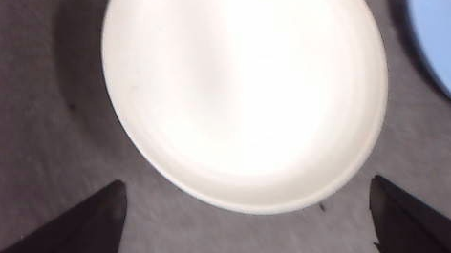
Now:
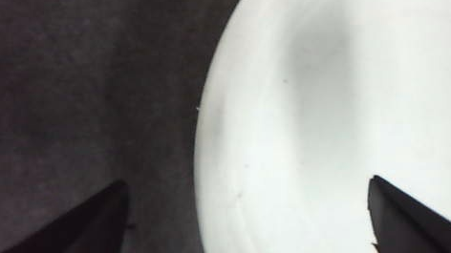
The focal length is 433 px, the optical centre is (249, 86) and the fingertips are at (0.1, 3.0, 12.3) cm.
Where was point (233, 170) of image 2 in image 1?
[129, 70]
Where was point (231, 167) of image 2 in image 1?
[128, 66]
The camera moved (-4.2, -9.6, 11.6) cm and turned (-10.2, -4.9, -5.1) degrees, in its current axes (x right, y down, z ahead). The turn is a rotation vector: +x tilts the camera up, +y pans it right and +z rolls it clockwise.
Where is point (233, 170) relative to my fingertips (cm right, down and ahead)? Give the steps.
In image 1: (129, 70)
Lens distortion: small
Corrected for the turn = (129, 70) rotated by (10.2, 4.9, 5.1) degrees = (171, -17)
Shift in y = -17 - 170 = -187 px
Pixels from centre = -17 - 86 = -103 px
Depth = (focal length * move down - pixels from centre * move ahead) / shift = (433 * (-9.6) - (-103) * 11.6) / (-187) = (-4156.8 - (-1194.8)) / (-187) = -2962 / (-187) = 15.8 cm
Right of the camera = (x - centre x) * depth / focal length = (233 - 249) * 15.8 / 433 = -0.6 cm
Down from the camera = (y - centre y) * depth / focal length = (170 - 86) * 15.8 / 433 = 3.1 cm
Offset = (right, down, depth) - fingertips = (-0.6, 3.1, 15.8) - (0.1, 3.0, 12.3) = (-0.7, 0.1, 3.5) cm
Between the fingers? no
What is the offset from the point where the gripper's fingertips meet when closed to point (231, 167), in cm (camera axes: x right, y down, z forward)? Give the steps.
In image 1: (128, 66)
Lens distortion: small
Corrected for the turn = (128, 66) rotated by (10.2, 4.9, 5.1) degrees = (170, -21)
Shift in y = -21 - 167 = -188 px
Pixels from centre = -21 - 86 = -107 px
Depth = (focal length * move down - pixels from centre * move ahead) / shift = (433 * (-9.6) - (-107) * 11.6) / (-188) = (-4156.8 - (-1241.2)) / (-188) = -2915.6 / (-188) = 15.5 cm
Right of the camera = (x - centre x) * depth / focal length = (231 - 249) * 15.5 / 433 = -0.6 cm
Down from the camera = (y - centre y) * depth / focal length = (167 - 86) * 15.5 / 433 = 2.9 cm
Offset = (right, down, depth) - fingertips = (-0.6, 2.9, 15.5) - (0.1, 3.0, 12.3) = (-0.7, -0.1, 3.2) cm
Between the fingers? no
